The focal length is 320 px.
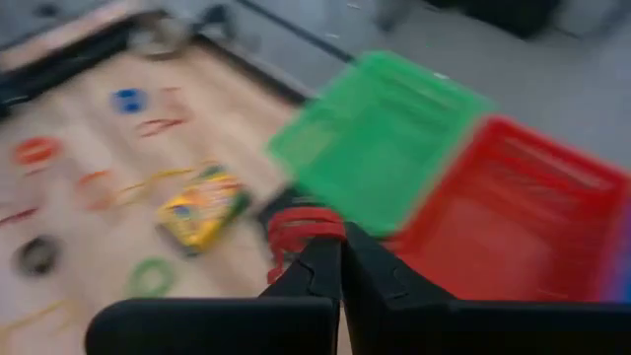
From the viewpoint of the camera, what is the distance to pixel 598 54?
1.826 metres

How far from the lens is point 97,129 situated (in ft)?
1.686

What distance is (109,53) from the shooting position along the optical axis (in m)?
0.612

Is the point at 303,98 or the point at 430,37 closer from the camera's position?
the point at 303,98

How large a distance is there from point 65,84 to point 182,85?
218 mm

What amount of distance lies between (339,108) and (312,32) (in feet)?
6.418

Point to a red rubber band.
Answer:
(303, 229)

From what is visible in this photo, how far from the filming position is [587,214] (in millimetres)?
246

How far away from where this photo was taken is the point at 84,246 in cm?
40.7

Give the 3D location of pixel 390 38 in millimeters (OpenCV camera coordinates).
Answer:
(484, -868, 1962)

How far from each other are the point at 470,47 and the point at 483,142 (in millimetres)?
1957

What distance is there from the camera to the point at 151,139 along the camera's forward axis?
50.0cm

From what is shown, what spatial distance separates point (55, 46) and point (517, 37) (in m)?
2.274

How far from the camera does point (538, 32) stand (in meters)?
1.889

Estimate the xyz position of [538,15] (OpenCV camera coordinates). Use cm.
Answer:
(129.3, -93.8, 180.1)

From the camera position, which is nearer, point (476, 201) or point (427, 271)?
point (427, 271)

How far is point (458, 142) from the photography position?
0.251 meters

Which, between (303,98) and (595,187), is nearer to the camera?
(595,187)
